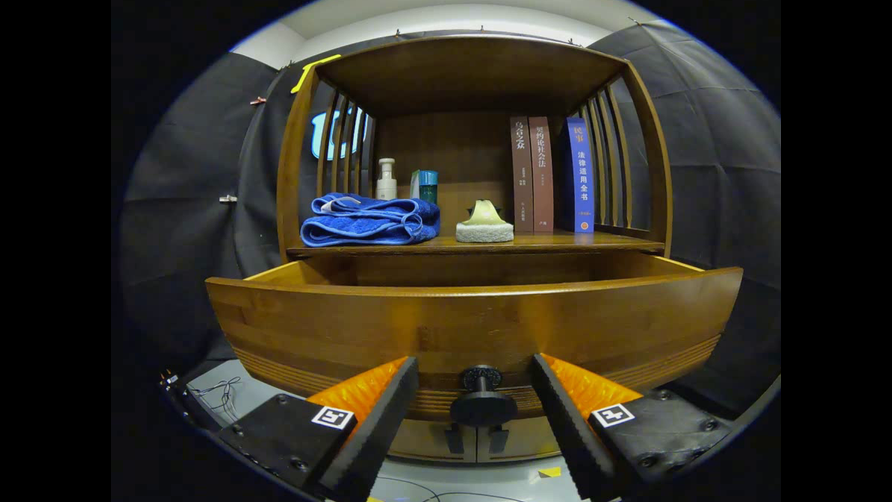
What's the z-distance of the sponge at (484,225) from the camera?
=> 0.290 m
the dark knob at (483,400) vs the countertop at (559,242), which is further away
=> the countertop
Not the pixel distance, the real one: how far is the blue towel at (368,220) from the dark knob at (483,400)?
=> 0.261 m
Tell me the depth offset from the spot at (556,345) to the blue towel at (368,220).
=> 0.163 m
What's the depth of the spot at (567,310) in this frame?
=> 0.128 m
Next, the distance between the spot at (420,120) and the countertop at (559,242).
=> 0.534 m
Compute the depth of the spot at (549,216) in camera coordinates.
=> 0.423 m
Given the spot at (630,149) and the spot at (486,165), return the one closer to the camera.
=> the spot at (486,165)
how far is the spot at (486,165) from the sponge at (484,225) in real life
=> 0.354 m
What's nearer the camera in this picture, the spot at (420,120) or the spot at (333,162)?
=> the spot at (333,162)
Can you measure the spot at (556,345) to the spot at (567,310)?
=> 0.029 m
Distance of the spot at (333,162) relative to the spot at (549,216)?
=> 0.426 m
